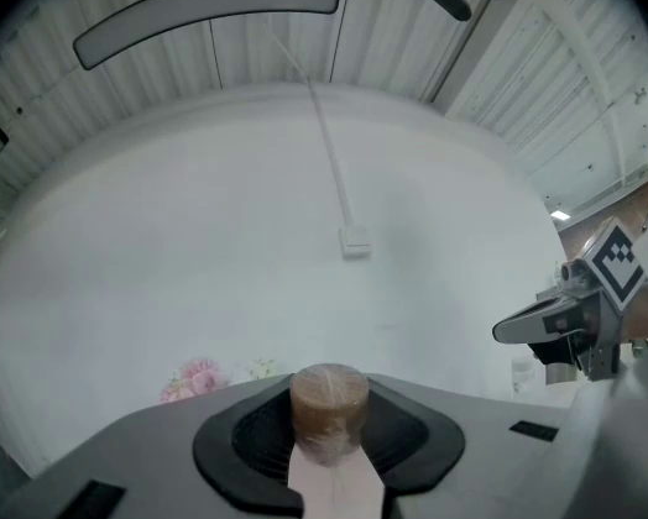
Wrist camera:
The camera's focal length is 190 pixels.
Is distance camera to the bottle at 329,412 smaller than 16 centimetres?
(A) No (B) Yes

B

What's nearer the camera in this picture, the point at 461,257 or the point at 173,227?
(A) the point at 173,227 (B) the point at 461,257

A

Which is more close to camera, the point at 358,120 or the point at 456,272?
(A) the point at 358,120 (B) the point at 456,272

B

